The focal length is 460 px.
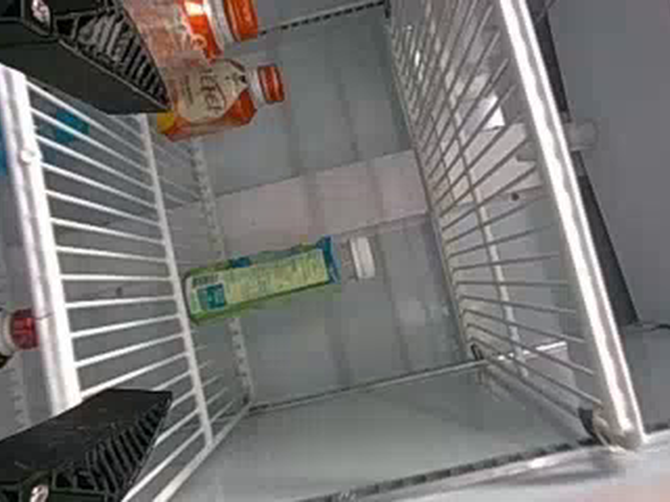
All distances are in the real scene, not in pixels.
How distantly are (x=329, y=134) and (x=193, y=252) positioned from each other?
232mm

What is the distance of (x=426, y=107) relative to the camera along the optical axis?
1.703ft

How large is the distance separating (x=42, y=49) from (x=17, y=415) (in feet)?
1.984

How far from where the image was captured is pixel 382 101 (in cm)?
59.9

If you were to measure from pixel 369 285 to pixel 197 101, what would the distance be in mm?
300

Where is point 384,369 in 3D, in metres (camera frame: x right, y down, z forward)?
(0.063, 0.152, 0.583)

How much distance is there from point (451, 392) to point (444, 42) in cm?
32.5

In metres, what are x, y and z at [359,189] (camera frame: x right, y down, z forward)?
(0.031, -0.078, 0.578)

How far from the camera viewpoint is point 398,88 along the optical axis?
0.593m

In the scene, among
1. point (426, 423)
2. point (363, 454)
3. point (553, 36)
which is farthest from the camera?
point (553, 36)

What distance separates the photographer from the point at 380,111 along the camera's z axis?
0.598 metres

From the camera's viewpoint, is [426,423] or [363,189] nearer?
[426,423]

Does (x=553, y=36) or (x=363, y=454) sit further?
(x=553, y=36)

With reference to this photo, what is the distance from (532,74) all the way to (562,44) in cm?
38.6

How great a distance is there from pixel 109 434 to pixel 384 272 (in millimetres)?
471

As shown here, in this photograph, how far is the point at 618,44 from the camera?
0.450 meters

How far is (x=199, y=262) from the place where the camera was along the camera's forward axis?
0.575m

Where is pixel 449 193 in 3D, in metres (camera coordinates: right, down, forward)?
(0.132, -0.067, 0.523)

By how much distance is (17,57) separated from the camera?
0.134 metres

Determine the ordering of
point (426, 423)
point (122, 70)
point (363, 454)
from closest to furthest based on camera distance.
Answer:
1. point (122, 70)
2. point (363, 454)
3. point (426, 423)

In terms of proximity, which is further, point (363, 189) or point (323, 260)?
point (363, 189)

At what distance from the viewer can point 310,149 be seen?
0.601 meters

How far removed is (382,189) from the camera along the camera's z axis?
1.889 feet
